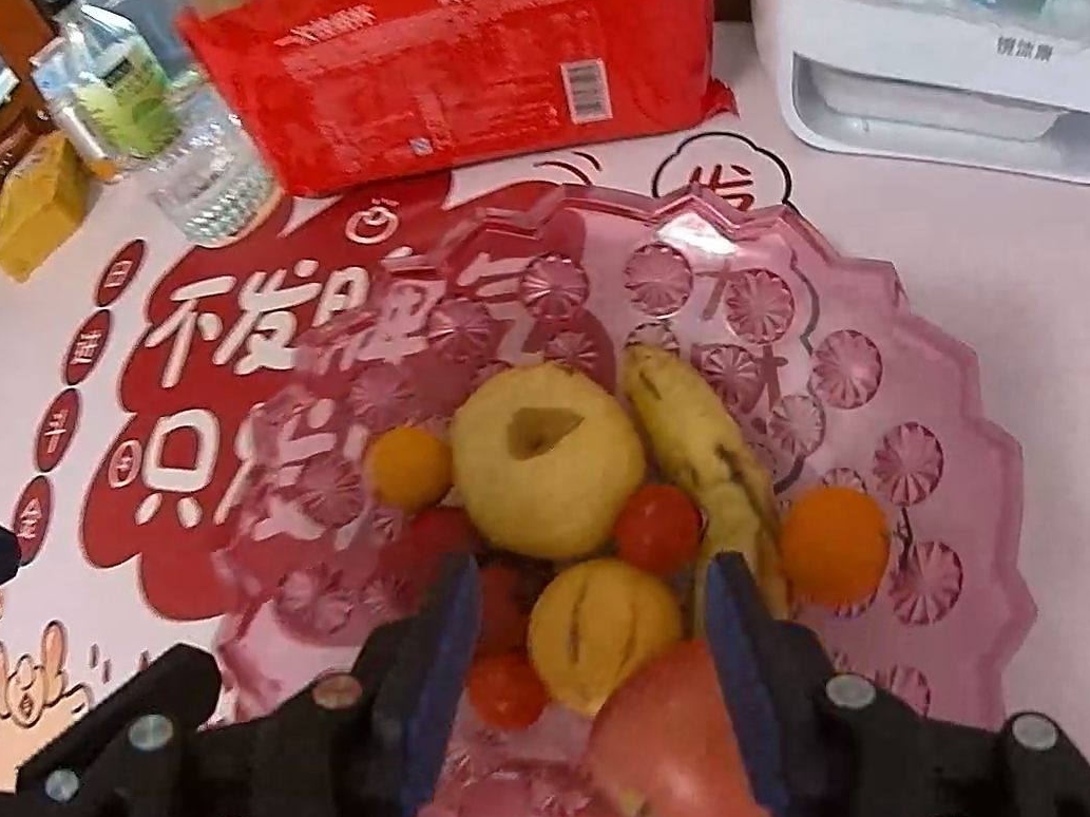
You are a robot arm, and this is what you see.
If tape were laid horizontally from the left edge of the picture, which would it reach using less tape, the red apple at (661, 743) or the smaller yellow fruit at (408, 467)? the smaller yellow fruit
Which way does the smaller yellow fruit at (408, 467) slide in the picture if it's pulled away from the red apple at (661, 743), left or right? left
If depth keying removed only the more distant of the smaller yellow fruit at (408, 467) and the red apple at (661, 743), would the red apple at (661, 743) stay in the picture? yes
After turning the picture upside down, would the red apple at (661, 743) end up nearer the bottom edge than the banana at (702, 453)? no
